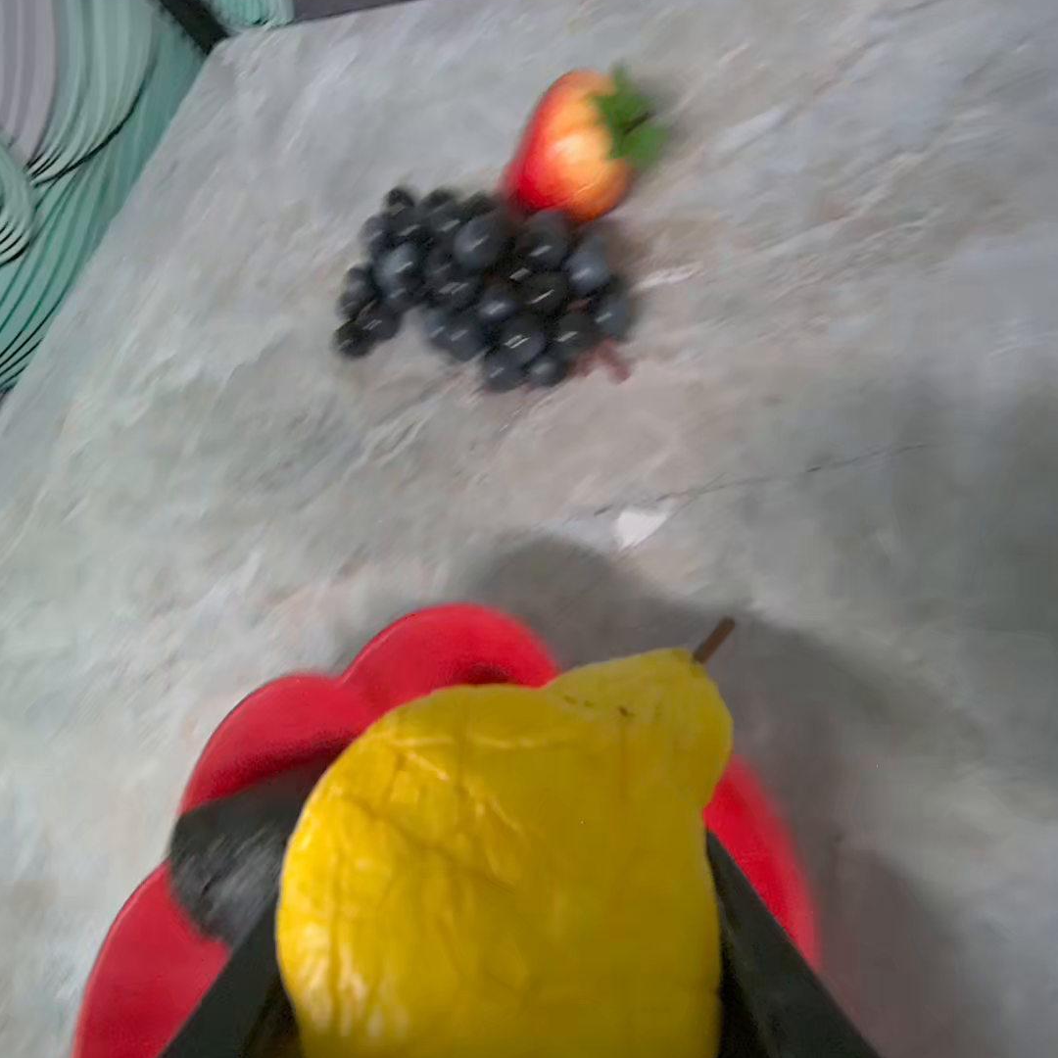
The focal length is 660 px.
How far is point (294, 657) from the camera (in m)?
0.309
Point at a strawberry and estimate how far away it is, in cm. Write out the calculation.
Location: (592, 138)
Opposite edges: (534, 109), (628, 187)
Size in the image = √((628 - 534)² + (187 - 109)²) = 122 px
Real size ≈ 5.2 cm
Depth = focal length × real size / size in the image = 660 × 5.2 / 122 = 28.1 cm
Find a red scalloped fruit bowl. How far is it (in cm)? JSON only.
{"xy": [298, 718], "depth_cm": 24.2}
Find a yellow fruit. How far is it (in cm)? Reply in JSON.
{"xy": [494, 914], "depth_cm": 6.0}
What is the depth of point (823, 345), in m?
0.249
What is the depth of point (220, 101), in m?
0.575
